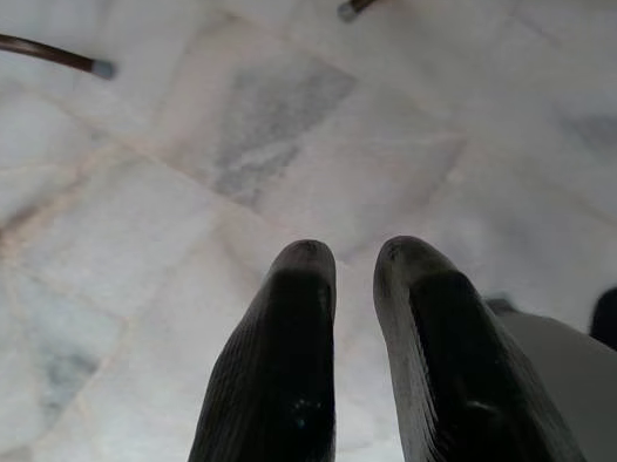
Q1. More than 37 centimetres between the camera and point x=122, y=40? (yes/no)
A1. Yes

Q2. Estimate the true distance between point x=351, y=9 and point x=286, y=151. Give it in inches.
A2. 9.2 inches

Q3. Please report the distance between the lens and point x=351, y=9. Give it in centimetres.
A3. 70.2 centimetres

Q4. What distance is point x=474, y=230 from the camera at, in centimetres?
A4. 66.4 centimetres

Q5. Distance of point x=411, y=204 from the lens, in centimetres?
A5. 67.9 centimetres

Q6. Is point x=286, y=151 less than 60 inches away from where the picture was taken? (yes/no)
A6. Yes

